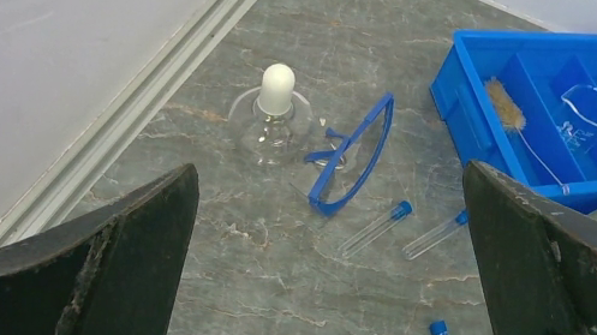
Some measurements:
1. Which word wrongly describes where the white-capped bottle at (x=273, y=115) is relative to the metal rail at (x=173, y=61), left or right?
left
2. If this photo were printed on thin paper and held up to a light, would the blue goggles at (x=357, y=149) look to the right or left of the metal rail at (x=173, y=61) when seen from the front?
right
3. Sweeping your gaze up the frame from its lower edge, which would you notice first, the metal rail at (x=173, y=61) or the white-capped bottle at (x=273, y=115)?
the white-capped bottle
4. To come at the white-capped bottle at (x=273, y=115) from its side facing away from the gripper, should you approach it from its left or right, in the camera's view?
left
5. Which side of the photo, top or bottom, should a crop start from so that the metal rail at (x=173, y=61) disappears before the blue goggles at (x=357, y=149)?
top
